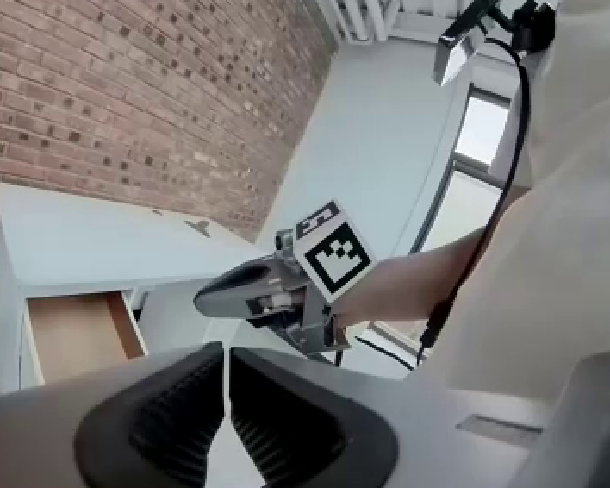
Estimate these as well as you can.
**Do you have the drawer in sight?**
yes

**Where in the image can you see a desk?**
[87, 247]

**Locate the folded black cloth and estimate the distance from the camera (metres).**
There isn't a folded black cloth in this view.

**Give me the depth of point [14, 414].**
Around 0.033 m.

